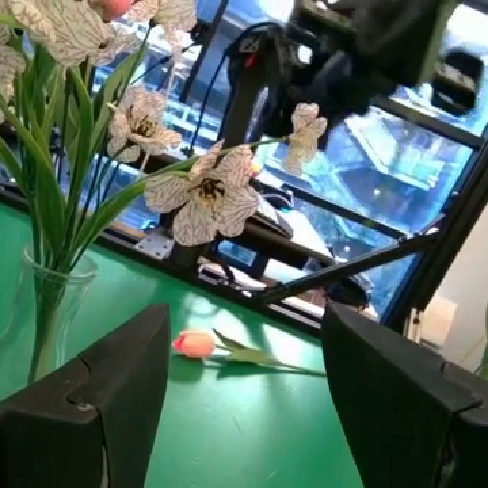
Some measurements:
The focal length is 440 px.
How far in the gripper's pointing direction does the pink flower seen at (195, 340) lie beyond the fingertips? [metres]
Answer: Around 0.356 metres forward.
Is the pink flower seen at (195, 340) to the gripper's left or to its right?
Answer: Left!
